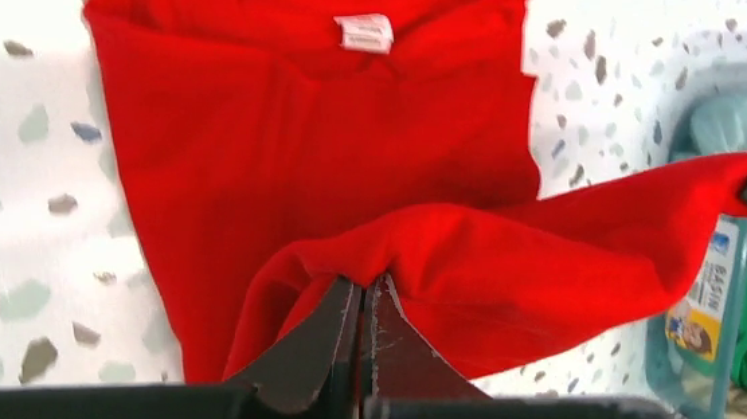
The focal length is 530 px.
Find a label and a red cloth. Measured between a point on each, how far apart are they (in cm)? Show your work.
Label: at (368, 32), depth ~ 26.1 cm
Red cloth: at (288, 160), depth ~ 25.5 cm
Difference across the image ~ 7.5 cm
Depth difference = 26.1 - 25.5 = 0.6 cm
Total distance = sqrt(difference across the image**2 + depth difference**2) = sqrt(7.5**2 + 0.6**2) = 7.5 cm
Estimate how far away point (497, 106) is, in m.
0.32
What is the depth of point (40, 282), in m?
0.22
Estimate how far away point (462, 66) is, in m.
0.31
